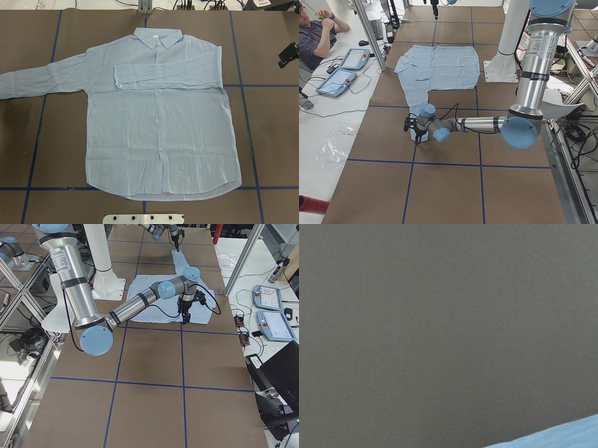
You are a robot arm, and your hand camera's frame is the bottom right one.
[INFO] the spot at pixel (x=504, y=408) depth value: 17 cm
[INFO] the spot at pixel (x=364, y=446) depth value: 17 cm
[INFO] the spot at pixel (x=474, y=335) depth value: 18 cm
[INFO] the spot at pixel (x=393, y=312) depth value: 19 cm
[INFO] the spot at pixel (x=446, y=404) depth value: 17 cm
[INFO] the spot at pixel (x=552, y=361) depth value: 18 cm
